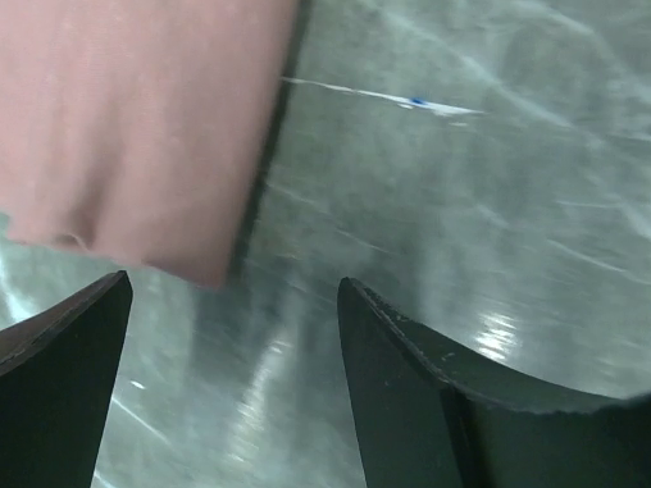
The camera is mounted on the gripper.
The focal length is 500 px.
So if I just push forward from here, do I pass within 3 cm of the pink fabric at (x=67, y=72)?
no
find the forward offset of the pink fabric at (x=67, y=72) from the fingertips along the approach axis
approximately 6.6 cm
